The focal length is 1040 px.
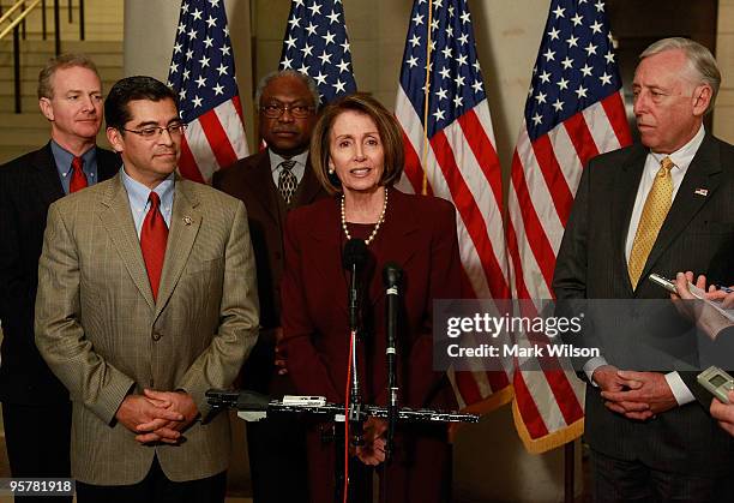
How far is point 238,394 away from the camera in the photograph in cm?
255

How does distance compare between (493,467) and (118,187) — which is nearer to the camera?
(118,187)

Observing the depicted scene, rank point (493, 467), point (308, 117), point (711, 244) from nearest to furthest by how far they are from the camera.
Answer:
point (711, 244)
point (308, 117)
point (493, 467)

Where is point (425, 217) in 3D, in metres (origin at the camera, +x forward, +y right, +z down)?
(3.07, 0.17, -0.10)

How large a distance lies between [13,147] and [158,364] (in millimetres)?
6453

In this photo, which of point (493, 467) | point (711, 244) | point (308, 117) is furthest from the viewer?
point (493, 467)

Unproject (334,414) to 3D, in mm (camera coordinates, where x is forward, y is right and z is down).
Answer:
(2475, -79, 389)

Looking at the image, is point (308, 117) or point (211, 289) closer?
point (211, 289)

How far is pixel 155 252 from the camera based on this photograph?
2984mm

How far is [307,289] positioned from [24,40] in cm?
778

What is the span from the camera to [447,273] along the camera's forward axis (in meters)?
3.08

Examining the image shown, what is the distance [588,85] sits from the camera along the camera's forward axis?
418cm

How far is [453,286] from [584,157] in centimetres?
135

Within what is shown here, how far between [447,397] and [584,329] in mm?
455

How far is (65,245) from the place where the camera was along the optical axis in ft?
9.62

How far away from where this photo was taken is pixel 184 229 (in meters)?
2.99

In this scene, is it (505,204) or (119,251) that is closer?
(119,251)

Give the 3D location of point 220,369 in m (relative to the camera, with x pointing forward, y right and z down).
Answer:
(2.99, -0.42, 0.34)

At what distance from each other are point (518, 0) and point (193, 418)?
272 cm

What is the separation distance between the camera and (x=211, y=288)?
3018 millimetres

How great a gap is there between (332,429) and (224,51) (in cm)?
230

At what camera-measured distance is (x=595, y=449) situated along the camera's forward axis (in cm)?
304

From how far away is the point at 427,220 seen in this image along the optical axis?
3064 mm
